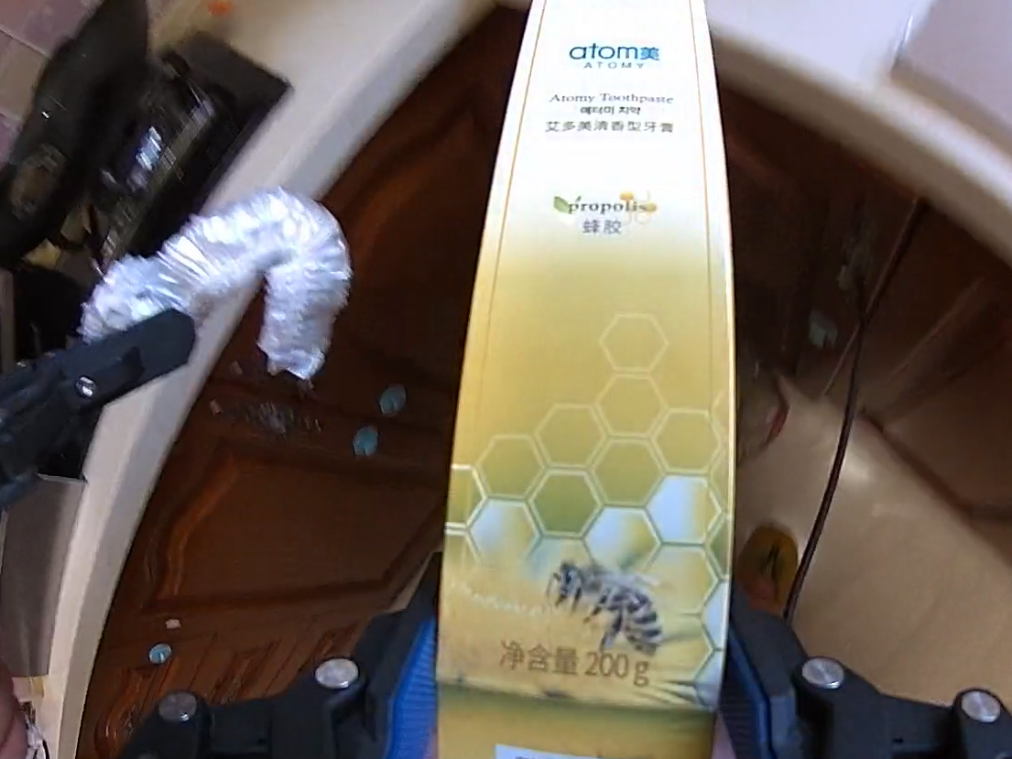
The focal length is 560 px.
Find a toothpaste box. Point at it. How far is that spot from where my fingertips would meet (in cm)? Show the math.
Where the fingertips would meet: at (582, 572), depth ≈ 12.9 cm
Toothpaste box: at (594, 376), depth ≈ 9.7 cm
Ahead = object depth - fingertip depth = 9.7 - 12.9 = -3.2 cm
Right of the fingertips ≈ 0.2 cm
Down from the fingertips ≈ -4.4 cm
Distance = √(ahead² + right² + down²) = √((-3.2)² + 0.2² + (-4.4)²) = 5.4 cm
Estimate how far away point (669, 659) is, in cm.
8.2
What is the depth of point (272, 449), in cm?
52.9
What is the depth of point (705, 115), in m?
0.107
